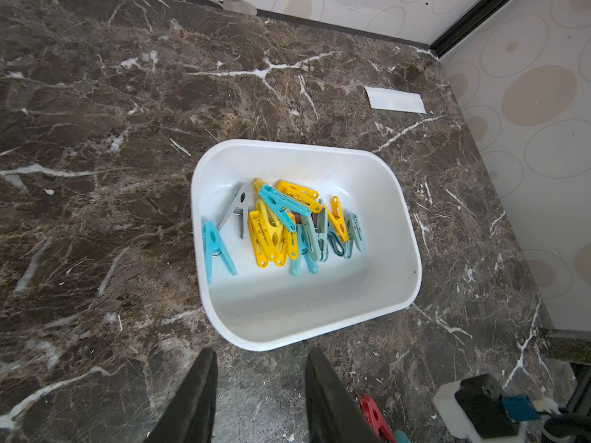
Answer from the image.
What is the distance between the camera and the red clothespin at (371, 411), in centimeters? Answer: The red clothespin at (371, 411) sits about 26.5 cm away.
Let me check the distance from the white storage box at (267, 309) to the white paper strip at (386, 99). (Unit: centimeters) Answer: Somewhere around 40.5 cm.
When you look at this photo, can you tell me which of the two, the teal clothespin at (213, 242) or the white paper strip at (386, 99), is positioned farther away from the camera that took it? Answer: The white paper strip.
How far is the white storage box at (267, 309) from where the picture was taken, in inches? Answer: Its depth is about 10.0 in.
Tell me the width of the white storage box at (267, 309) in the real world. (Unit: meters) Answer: Approximately 0.162 m.
